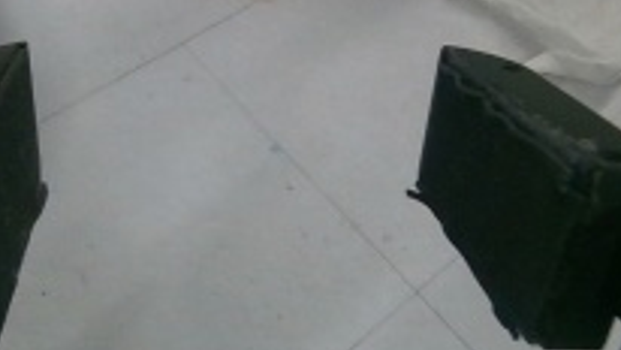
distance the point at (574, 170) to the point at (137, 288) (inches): 4.0
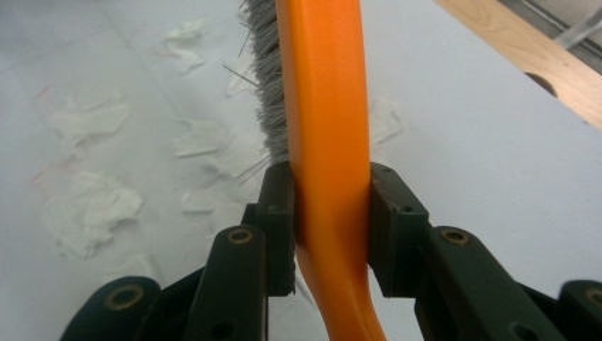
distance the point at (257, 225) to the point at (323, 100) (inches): 1.5
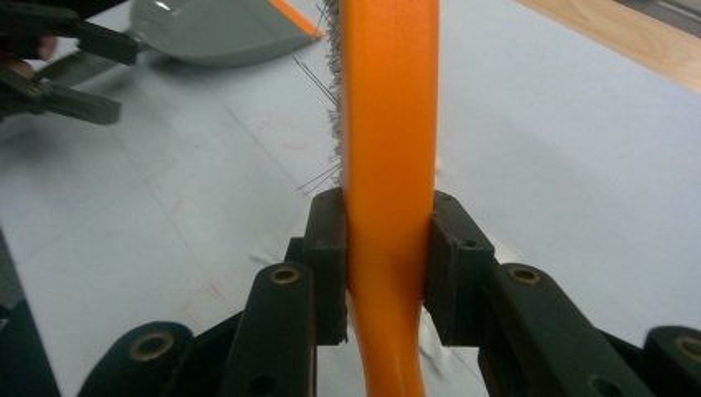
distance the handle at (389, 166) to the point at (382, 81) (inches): 0.8
